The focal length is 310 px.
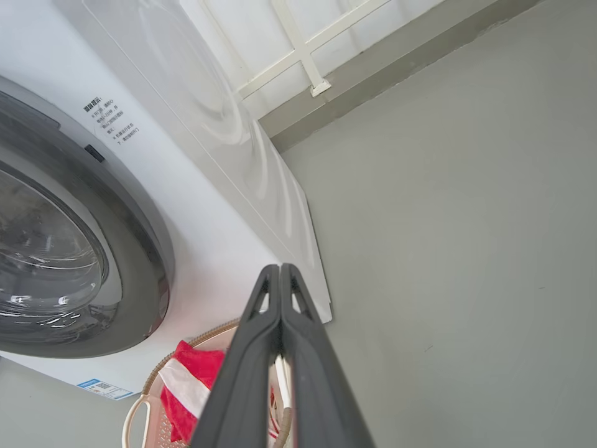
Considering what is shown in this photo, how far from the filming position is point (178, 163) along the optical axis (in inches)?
12.42

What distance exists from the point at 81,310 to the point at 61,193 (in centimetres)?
22.6

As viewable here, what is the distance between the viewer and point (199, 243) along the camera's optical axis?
0.388m

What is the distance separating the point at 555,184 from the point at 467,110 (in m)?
0.304

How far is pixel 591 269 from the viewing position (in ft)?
1.360

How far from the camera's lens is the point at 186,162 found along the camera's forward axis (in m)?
0.318

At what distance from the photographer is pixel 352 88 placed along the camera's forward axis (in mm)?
979

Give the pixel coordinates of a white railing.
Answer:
(301, 56)

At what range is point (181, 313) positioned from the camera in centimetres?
47.8

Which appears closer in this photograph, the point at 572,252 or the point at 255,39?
the point at 572,252

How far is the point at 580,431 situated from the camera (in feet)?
1.054

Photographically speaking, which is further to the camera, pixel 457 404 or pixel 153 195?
pixel 457 404

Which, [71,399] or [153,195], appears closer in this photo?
[153,195]

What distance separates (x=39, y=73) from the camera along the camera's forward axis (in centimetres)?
24.4

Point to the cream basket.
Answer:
(137, 417)

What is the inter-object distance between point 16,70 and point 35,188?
0.374 ft

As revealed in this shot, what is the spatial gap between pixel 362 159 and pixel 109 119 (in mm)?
658

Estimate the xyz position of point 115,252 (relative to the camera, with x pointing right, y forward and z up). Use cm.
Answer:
(-21.6, 34.0, -3.3)

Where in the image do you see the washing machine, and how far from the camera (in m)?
[221,218], 0.367 m

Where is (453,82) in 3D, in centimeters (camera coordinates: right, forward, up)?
(41.5, 84.4, 38.1)
